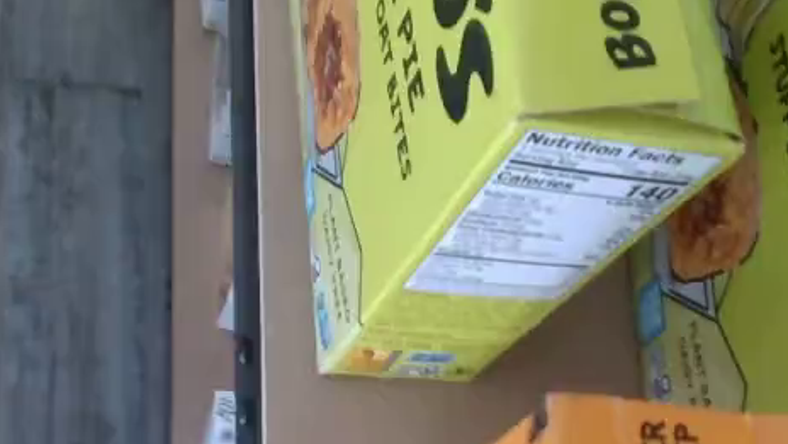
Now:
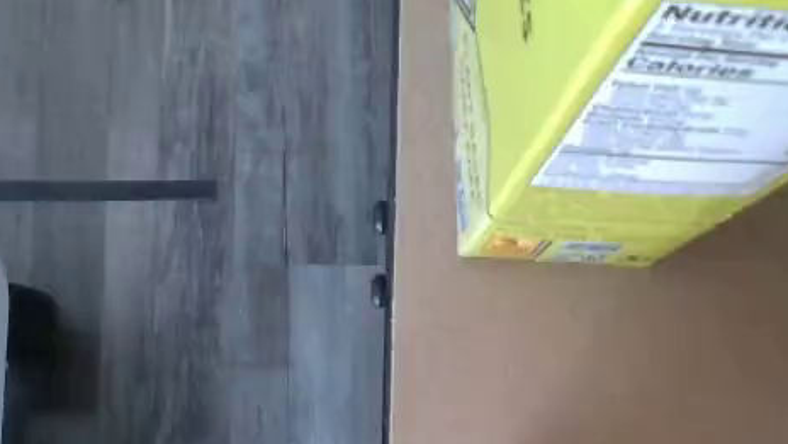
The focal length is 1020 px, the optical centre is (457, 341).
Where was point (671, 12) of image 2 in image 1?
[532, 138]
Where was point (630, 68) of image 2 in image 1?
[498, 181]
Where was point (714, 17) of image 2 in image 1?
[556, 142]
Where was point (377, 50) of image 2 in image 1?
[149, 267]
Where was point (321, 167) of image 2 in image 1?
[91, 377]
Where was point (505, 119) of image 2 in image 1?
[381, 242]
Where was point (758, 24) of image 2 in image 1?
[581, 148]
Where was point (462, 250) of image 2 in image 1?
[323, 368]
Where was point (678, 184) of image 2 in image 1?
[509, 286]
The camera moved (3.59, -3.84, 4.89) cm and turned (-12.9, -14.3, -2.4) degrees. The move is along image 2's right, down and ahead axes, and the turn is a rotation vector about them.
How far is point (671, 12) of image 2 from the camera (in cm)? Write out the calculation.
Match in image 1: (532, 138)
Lens distortion: small
Corrected for the turn = (532, 138) rotated by (12.9, 14.3, 2.4) degrees = (831, -127)
Shift in x = 831 - 671 = 160 px
Pixels from centre = 831 - 457 = 374 px
Depth = (focal length * move right - pixels from centre * move ahead) / shift = (1020 * 3.59 - 374 * 4.89) / 160 = (3661.8 - 1828.86) / 160 = 1832.94 / 160 = 11.5 cm
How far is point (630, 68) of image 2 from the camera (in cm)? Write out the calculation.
Match in image 1: (498, 181)
Lens distortion: small
Corrected for the turn = (498, 181) rotated by (12.9, 14.3, 2.4) degrees = (787, -74)
Shift in x = 787 - 630 = 157 px
Pixels from centre = 787 - 457 = 330 px
Depth = (focal length * move right - pixels from centre * move ahead) / shift = (1020 * 3.59 - 330 * 4.89) / 157 = (3661.8 - 1613.7) / 157 = 2048.1 / 157 = 13.0 cm
